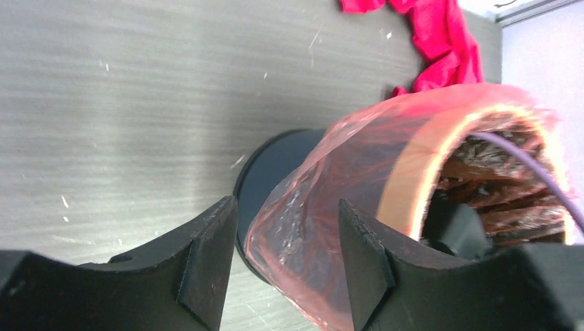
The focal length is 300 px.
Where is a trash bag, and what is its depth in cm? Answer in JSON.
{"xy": [398, 153], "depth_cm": 18.2}
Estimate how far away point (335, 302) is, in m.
0.191
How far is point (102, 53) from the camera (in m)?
0.312
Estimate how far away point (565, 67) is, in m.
0.642
